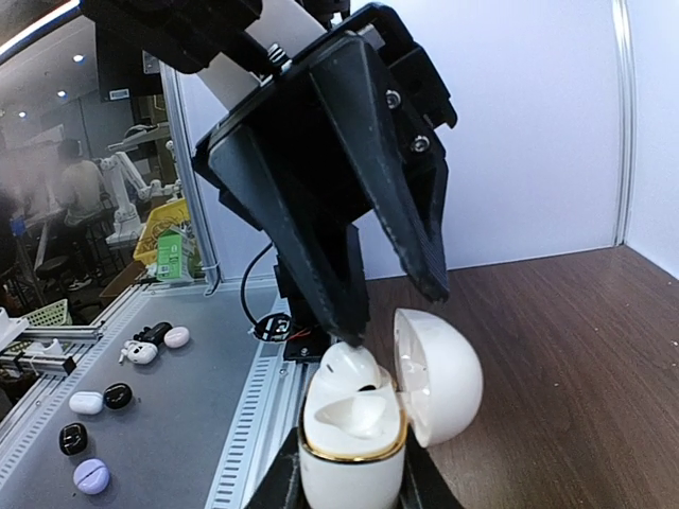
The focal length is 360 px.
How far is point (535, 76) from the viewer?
0.620 metres

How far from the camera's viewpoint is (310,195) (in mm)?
129

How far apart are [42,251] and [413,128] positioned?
3705 mm

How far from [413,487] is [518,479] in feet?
1.060

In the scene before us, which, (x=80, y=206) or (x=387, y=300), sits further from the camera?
(x=80, y=206)

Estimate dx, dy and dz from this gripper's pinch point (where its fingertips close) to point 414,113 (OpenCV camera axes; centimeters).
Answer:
(2.3, -10.3, 2.6)

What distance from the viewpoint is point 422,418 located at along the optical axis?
0.072m

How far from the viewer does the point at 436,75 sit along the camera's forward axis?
13.1 cm

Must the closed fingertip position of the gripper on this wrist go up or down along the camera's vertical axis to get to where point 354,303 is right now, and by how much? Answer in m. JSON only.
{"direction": "up", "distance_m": 0.041}

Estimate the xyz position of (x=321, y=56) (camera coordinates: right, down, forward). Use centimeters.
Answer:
(-0.7, -5.9, 9.9)

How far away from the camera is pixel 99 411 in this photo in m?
0.420

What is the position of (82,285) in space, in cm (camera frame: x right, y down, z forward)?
(-250.0, 32.4, 279.6)

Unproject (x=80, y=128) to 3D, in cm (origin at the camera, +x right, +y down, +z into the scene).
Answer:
(-281.5, -131.0, 296.2)

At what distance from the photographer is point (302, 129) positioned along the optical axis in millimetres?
123

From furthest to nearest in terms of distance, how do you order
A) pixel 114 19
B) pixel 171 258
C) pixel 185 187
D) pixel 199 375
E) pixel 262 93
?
pixel 171 258
pixel 185 187
pixel 199 375
pixel 262 93
pixel 114 19

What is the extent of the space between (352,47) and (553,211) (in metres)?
0.797

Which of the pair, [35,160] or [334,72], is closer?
[334,72]

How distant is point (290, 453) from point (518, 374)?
0.434 metres

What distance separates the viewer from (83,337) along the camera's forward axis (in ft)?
2.006

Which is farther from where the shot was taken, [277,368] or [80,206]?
[80,206]

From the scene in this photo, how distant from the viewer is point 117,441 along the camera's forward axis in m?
0.371

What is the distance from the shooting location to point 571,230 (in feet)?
2.449

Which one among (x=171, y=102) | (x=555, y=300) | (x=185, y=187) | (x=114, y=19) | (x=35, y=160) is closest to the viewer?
(x=114, y=19)

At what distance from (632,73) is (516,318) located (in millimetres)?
651

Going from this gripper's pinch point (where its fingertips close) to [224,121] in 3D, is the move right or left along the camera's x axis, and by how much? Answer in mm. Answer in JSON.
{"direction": "left", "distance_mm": 47}

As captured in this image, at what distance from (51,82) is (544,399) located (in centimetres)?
481.2

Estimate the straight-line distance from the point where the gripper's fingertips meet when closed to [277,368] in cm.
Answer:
43.8
